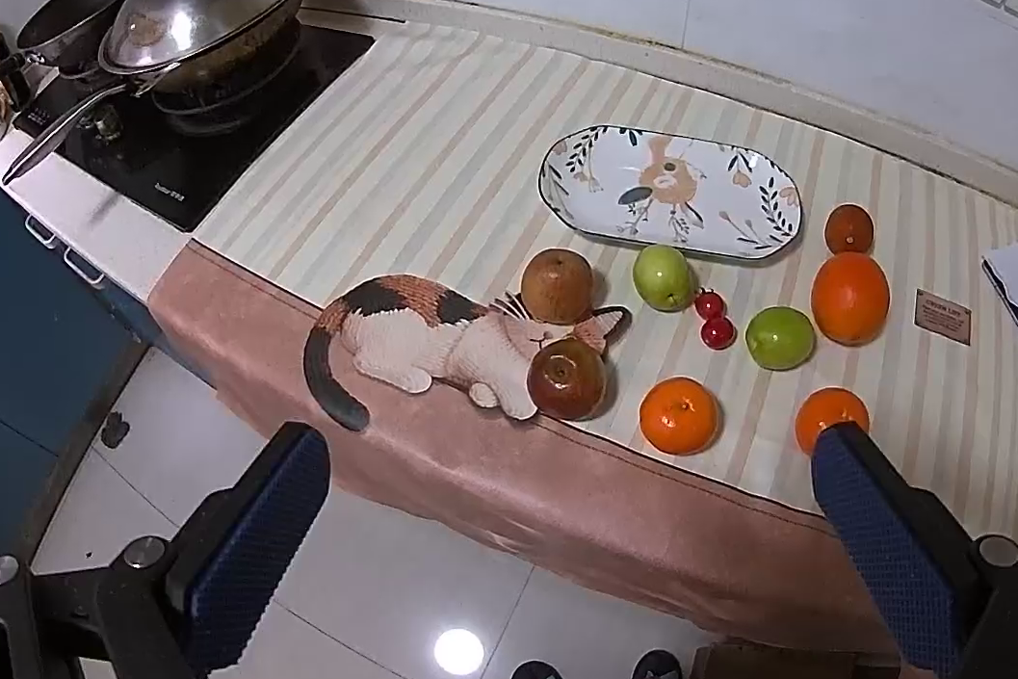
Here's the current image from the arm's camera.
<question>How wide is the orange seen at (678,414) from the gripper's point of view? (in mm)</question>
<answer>approx. 62 mm</answer>
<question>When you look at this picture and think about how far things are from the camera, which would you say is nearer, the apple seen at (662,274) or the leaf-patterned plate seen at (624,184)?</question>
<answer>the apple</answer>
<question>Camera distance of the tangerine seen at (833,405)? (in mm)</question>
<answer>approx. 439 mm</answer>
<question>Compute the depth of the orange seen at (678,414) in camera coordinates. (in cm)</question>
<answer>approx. 44.0 cm</answer>
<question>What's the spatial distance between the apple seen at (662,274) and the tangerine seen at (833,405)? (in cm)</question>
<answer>approx. 18.8 cm</answer>
